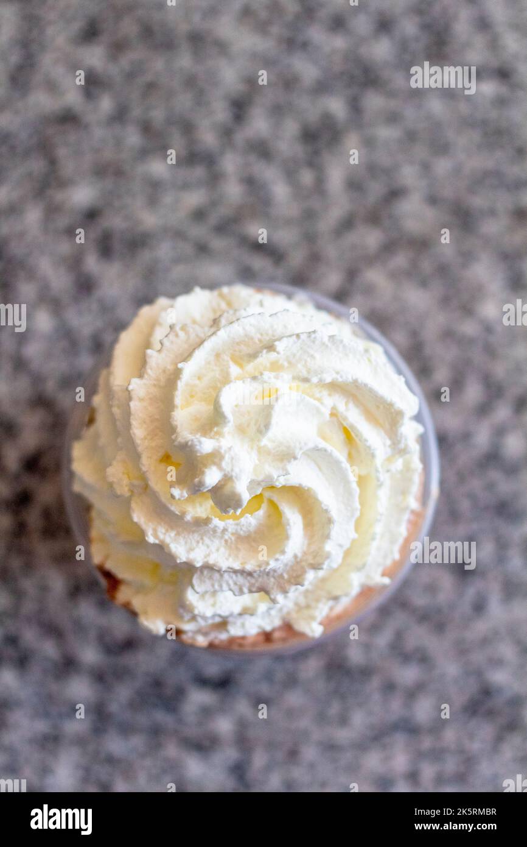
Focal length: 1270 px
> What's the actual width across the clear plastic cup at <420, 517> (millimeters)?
approximately 97 mm
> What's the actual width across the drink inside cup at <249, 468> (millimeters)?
approximately 84 mm
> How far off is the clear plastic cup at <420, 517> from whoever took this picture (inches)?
approximately 13.2 in
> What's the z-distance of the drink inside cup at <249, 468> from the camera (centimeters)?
approximately 28.4 cm
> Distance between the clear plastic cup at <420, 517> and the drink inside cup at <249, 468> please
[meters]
approximately 0.069 m
